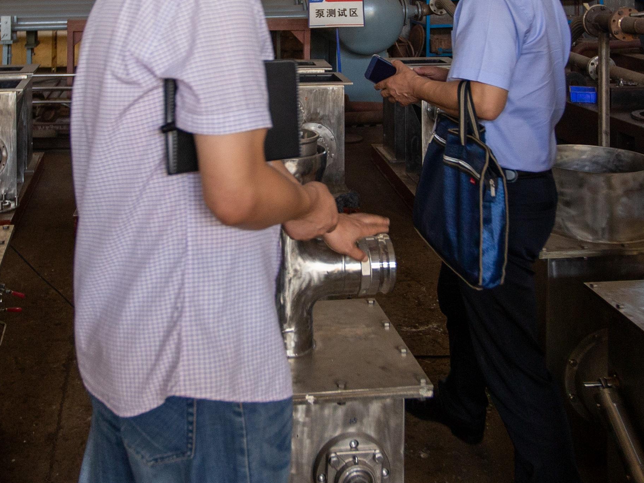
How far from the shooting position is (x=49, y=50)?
11.0 m

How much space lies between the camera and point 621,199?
3.08 meters

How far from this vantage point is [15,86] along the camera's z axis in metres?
5.86

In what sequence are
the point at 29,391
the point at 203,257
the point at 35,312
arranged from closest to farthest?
the point at 203,257, the point at 29,391, the point at 35,312

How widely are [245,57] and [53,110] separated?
755 centimetres

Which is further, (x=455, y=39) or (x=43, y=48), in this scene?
(x=43, y=48)

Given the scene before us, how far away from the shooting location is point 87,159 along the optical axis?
1.57 m

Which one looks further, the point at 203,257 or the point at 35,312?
the point at 35,312

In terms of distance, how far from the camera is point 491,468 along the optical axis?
10.2 feet

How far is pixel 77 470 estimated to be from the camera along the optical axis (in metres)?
3.16

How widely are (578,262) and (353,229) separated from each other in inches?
57.5

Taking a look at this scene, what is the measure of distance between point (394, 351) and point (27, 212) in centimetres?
441

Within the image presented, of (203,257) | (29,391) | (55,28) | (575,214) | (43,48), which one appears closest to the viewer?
(203,257)

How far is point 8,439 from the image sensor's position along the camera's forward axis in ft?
11.1

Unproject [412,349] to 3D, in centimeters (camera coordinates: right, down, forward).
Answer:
(35, 41, 416)

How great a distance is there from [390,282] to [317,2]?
215 inches

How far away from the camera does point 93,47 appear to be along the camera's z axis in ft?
5.02

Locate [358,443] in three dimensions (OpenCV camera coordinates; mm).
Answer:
(69, 366, 2000)

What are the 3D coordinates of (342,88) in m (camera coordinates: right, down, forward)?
(0.11, -0.79, 5.59)

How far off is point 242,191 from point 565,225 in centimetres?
195

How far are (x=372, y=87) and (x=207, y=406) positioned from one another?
7.47 meters

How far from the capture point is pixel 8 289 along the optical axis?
345 cm

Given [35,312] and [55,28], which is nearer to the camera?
[35,312]
